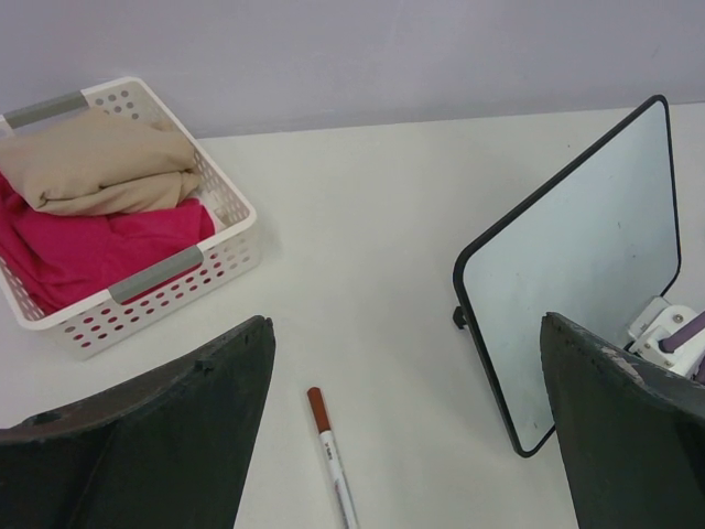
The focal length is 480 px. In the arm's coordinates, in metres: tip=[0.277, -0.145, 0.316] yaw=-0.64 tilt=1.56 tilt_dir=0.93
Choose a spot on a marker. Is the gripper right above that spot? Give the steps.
Marker: pixel (340, 487)
Going straight down, the gripper lands at: (377, 520)
Offset right in the picture ≈ -0.031 m
Offset up in the picture ≈ 0.023 m
Picture right, in the arm's axes = (cos(yaw), sin(yaw)) = (cos(-0.64), sin(-0.64)) = (0.802, -0.597)
Picture up, in the arm's axes = (-sin(yaw), cos(yaw)) = (0.597, 0.802)
Move = offset right × picture right + offset up × picture up = -0.031 × (0.802, -0.597) + 0.023 × (0.597, 0.802) = (-0.011, 0.037) m
Target = tip + move = (0.277, -0.145) + (-0.011, 0.037) = (0.266, -0.108) m
Distance to move = √((-0.011)² + 0.037²) = 0.039 m
Lined up (within 0.02 m)? 0.039 ≥ 0.02, so no
